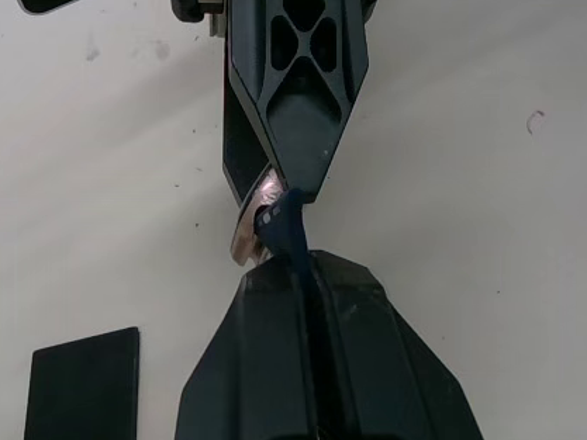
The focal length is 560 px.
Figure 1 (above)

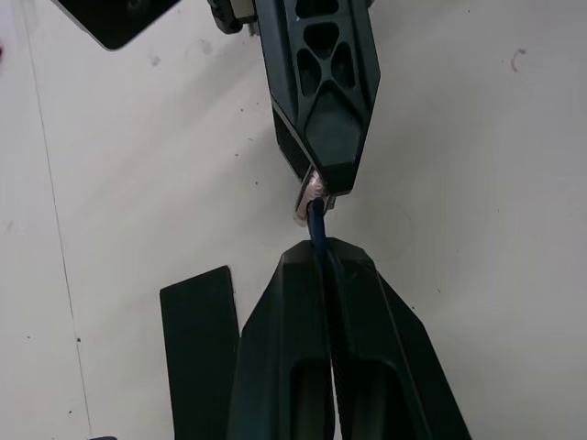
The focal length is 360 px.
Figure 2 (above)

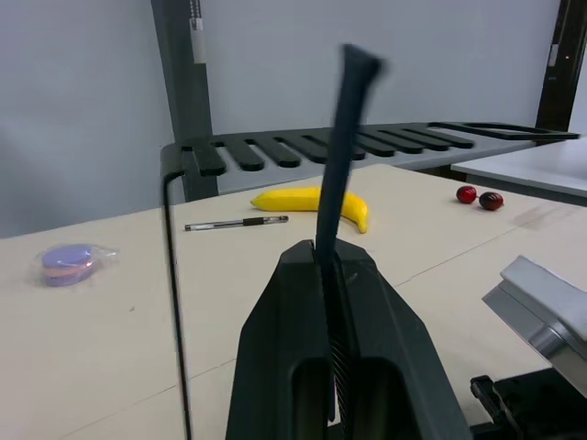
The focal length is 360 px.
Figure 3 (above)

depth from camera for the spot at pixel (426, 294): 36.6 cm
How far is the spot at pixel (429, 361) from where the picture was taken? 6.1 cm
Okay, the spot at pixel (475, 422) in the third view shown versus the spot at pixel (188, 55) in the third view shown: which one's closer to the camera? The spot at pixel (475, 422) in the third view shown
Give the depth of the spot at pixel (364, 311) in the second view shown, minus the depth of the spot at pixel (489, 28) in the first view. -18.1 cm
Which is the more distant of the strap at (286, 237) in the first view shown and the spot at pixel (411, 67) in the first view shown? The spot at pixel (411, 67) in the first view shown
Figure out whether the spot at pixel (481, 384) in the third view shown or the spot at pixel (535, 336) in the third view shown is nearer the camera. The spot at pixel (535, 336) in the third view shown
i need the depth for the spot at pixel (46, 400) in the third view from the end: 24.0 cm
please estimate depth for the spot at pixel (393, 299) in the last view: 6.9 cm
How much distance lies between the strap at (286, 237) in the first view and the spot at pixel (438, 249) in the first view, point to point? 12.8 cm
